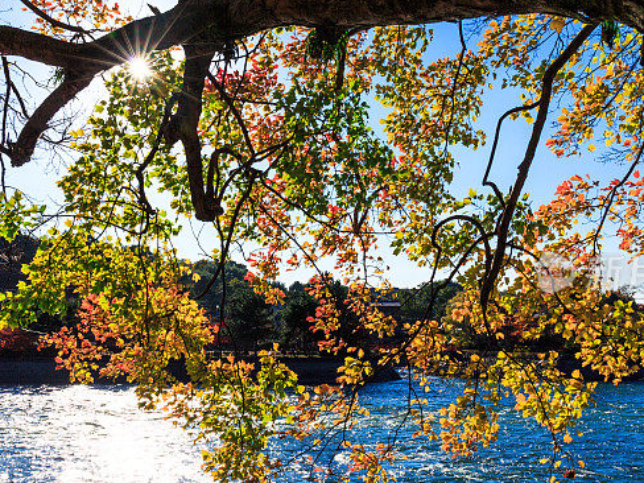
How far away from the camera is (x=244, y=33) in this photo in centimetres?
463

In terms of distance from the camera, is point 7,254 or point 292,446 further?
point 292,446

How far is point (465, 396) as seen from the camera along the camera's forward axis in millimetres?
4811

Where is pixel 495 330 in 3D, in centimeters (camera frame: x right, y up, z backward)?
(147, -76, -519)

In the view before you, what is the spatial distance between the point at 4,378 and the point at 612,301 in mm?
41398

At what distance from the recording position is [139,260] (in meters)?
6.05

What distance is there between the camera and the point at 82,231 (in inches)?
224

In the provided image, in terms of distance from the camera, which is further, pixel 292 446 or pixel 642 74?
pixel 292 446

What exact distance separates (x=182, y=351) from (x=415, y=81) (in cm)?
488

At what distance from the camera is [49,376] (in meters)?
39.0

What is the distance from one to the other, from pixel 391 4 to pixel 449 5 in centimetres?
36

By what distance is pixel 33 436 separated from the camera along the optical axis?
68.8 ft

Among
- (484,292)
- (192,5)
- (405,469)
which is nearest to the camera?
(484,292)

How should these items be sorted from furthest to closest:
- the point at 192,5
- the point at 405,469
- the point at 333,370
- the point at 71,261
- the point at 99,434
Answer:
the point at 333,370 → the point at 99,434 → the point at 405,469 → the point at 71,261 → the point at 192,5

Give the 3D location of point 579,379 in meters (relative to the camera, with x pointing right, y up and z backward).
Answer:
(2.16, -1.16, -5.12)

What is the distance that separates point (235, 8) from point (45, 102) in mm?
1996

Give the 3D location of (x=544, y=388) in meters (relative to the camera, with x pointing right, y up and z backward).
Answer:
(1.93, -1.29, -5.30)

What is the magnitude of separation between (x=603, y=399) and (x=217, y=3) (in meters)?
32.5

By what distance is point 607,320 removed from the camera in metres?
4.95

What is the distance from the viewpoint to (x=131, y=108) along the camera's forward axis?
193 inches

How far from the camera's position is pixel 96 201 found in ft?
18.6

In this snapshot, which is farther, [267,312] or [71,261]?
[267,312]

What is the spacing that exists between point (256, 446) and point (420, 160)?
432 cm
